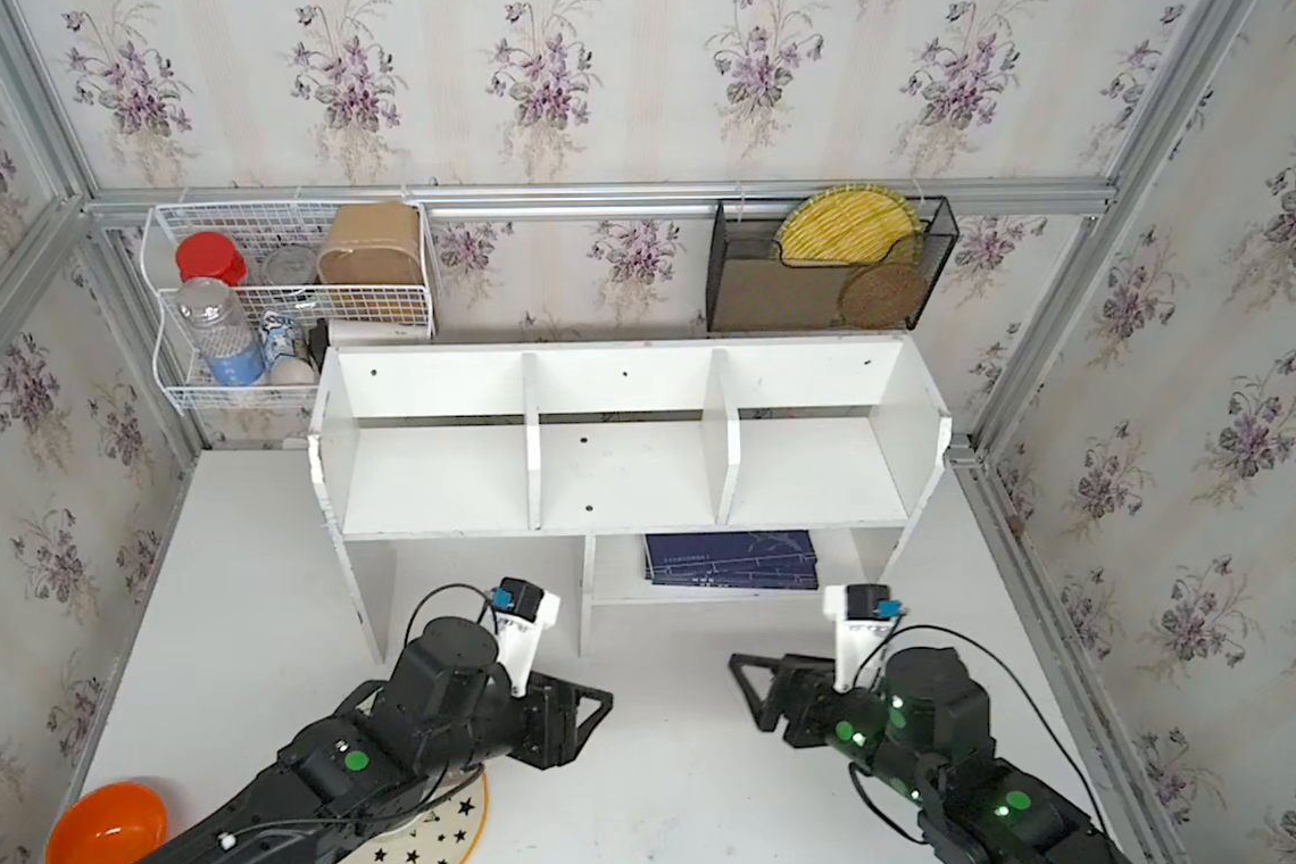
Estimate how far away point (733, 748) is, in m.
0.92
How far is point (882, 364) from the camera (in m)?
0.84
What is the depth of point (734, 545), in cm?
92.5
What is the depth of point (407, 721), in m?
0.57
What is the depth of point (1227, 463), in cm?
87.6
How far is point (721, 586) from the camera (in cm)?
91.6
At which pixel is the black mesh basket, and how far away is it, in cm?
(754, 290), 97.4 cm
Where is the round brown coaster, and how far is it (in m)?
(883, 295), 0.989 m
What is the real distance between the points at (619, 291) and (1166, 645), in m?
0.77
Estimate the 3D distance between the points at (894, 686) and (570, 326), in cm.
70.2
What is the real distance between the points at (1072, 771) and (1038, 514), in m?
0.66
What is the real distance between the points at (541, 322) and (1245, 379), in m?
0.79
